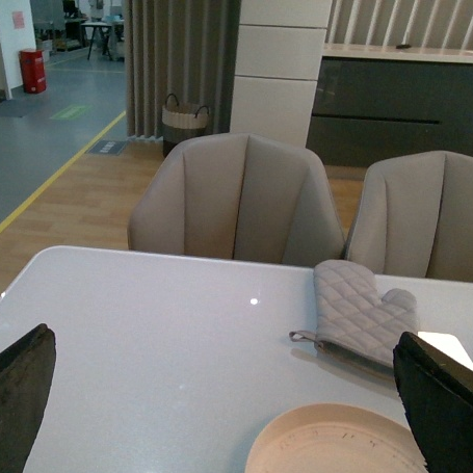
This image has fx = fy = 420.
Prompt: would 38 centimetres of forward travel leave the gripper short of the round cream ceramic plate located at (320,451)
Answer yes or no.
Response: No

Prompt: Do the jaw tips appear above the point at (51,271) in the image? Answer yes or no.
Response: No

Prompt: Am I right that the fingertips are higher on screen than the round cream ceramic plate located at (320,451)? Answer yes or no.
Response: Yes

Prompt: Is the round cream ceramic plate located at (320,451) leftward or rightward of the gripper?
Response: Right

